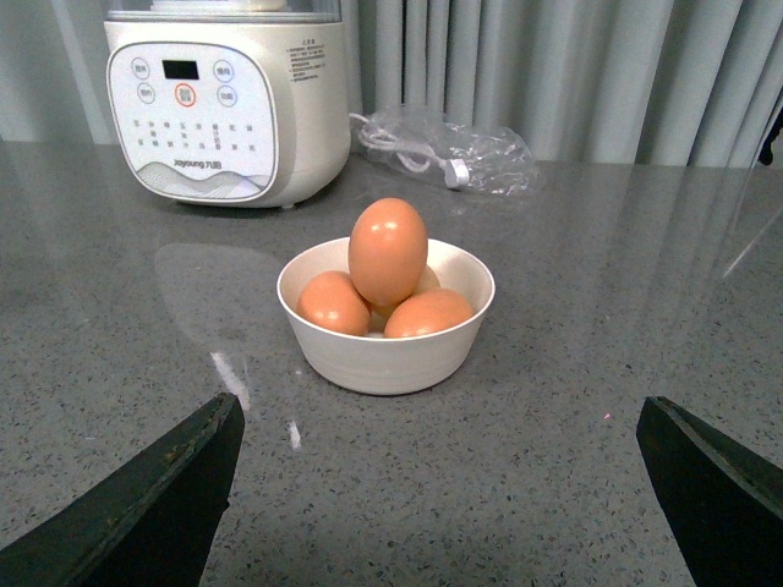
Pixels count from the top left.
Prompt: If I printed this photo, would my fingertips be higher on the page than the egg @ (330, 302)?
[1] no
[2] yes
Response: [1] no

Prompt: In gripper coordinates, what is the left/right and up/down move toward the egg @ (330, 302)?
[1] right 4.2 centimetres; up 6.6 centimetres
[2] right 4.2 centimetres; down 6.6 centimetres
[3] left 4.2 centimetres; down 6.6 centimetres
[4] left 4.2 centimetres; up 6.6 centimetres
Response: [3] left 4.2 centimetres; down 6.6 centimetres

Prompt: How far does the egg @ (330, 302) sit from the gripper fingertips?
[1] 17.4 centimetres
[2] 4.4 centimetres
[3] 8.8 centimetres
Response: [1] 17.4 centimetres

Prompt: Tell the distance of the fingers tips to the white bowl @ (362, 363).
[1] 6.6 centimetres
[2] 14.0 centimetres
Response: [2] 14.0 centimetres

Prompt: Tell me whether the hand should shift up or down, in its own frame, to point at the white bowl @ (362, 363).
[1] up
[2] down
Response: [2] down

